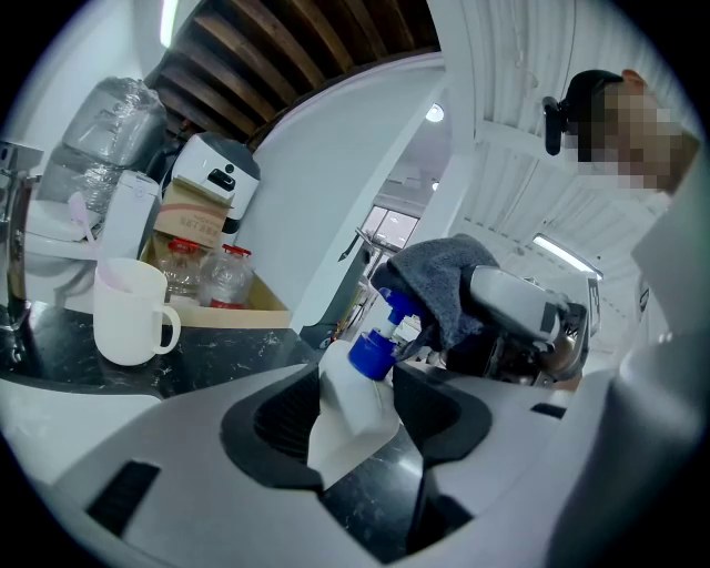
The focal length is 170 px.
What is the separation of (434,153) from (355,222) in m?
4.00

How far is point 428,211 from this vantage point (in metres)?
1.36

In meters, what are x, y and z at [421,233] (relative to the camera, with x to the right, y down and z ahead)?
(0.570, -0.439, 1.361)

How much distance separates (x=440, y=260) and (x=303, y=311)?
0.70 metres

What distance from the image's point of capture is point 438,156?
120.18 inches

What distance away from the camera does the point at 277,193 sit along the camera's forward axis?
94.6 cm

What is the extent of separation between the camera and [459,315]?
0.293 ft

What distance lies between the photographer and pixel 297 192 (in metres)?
0.85

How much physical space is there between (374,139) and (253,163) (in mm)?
719

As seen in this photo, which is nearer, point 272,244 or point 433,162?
point 272,244

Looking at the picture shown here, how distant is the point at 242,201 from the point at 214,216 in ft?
1.05

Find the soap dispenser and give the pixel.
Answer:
(353, 405)

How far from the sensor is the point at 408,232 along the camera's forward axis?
5.43 m

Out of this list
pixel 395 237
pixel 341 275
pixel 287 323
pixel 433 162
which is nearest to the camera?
pixel 287 323

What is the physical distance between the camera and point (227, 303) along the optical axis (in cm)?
69.9

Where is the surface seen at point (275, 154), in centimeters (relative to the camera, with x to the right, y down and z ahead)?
(-66.8, -109.7, 113.5)

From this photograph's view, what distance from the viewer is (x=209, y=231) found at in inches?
23.84

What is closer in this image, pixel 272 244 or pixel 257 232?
pixel 272 244
